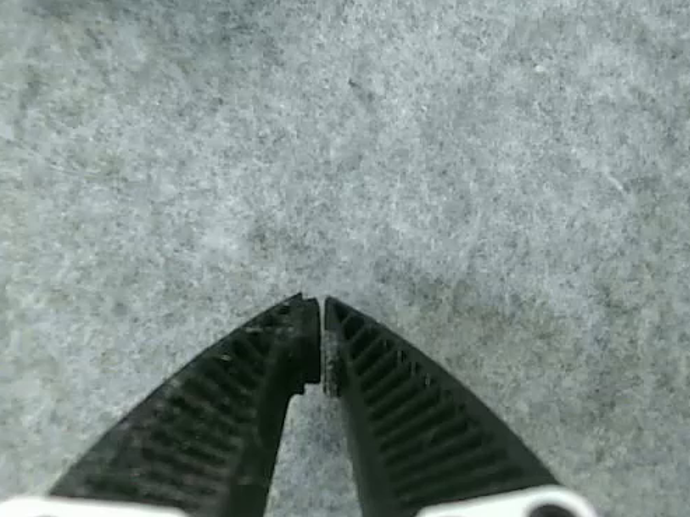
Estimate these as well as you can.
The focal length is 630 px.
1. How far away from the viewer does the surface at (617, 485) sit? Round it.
Around 15 centimetres.
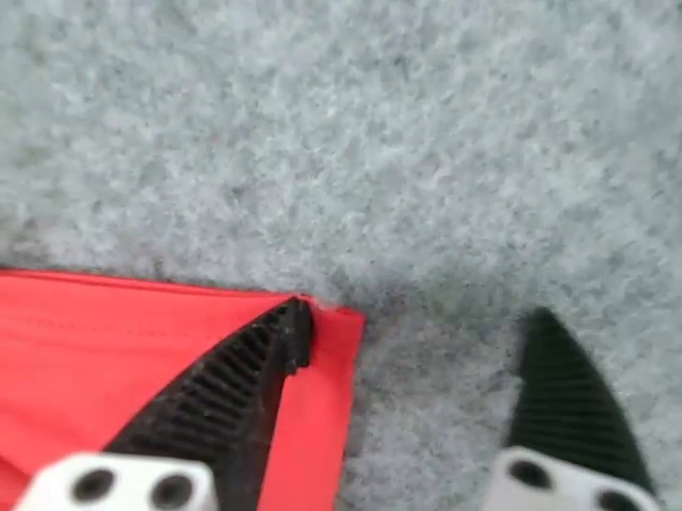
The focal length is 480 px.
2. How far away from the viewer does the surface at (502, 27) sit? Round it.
Around 8 centimetres.
